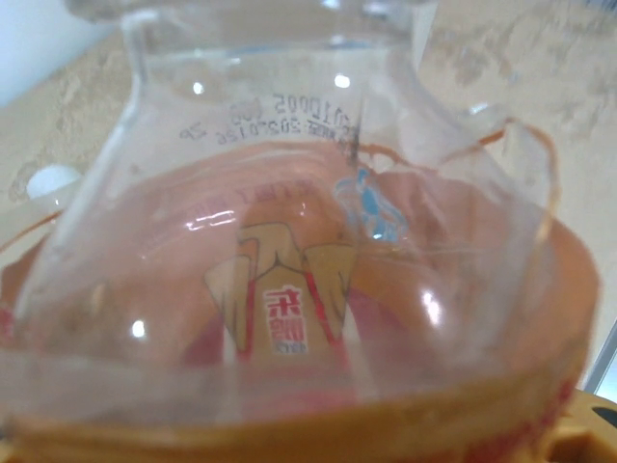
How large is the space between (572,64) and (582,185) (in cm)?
17.7

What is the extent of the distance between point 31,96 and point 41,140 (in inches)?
3.49

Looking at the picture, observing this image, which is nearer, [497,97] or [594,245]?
[594,245]

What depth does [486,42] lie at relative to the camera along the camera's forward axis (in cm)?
47.4

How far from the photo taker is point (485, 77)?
17.61 inches

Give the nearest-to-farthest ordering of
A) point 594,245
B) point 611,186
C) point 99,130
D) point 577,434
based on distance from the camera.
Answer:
point 577,434
point 594,245
point 611,186
point 99,130

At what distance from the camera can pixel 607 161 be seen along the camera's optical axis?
380 mm

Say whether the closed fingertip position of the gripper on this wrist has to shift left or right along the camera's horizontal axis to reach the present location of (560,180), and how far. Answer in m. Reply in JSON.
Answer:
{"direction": "right", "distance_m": 0.257}

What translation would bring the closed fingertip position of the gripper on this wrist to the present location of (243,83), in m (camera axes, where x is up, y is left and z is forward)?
(0.136, 0.044, 0.169)

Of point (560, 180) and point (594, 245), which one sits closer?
point (594, 245)

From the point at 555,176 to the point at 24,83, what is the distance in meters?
0.672

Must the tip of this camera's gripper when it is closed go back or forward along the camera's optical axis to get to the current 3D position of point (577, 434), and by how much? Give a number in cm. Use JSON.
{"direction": "back", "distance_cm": 3.9}

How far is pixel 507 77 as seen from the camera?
1.457 ft

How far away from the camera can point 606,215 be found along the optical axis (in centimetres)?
35.4

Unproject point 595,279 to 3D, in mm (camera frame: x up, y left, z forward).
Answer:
(-44, -255, 326)

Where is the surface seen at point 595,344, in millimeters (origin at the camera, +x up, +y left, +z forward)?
(-94, -237, 303)

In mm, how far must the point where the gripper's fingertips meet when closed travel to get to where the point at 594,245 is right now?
363

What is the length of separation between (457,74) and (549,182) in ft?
0.571

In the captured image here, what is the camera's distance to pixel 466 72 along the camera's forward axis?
0.453 m

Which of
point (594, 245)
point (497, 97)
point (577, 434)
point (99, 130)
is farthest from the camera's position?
point (99, 130)

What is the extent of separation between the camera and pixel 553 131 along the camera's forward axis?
1.323 feet

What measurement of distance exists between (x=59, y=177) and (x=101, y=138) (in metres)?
0.117

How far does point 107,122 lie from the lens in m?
0.466

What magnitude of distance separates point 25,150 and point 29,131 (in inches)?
1.25

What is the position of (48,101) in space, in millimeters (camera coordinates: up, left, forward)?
(169, 340, 493)

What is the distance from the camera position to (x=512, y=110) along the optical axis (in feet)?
1.383

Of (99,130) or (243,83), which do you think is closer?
(243,83)
